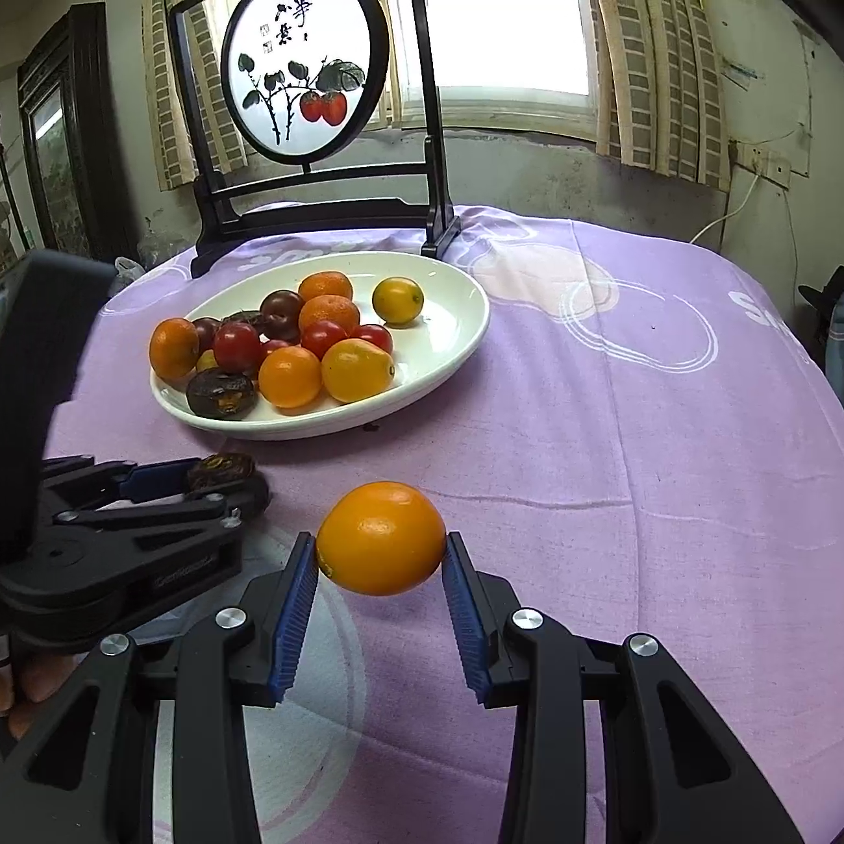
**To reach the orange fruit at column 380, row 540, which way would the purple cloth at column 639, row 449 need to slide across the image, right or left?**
Left.

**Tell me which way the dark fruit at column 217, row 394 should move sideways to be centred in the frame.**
Right.

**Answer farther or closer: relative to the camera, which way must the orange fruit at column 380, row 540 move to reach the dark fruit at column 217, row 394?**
Farther.

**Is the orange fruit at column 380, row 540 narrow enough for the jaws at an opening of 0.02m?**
No.

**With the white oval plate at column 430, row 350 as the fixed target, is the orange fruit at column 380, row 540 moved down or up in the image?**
Up.

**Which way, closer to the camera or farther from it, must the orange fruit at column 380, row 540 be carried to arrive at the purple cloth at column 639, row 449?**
Farther.

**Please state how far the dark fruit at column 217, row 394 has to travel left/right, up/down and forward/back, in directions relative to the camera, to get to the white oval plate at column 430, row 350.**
0.131m right; 0.036m up; 0.050m forward.

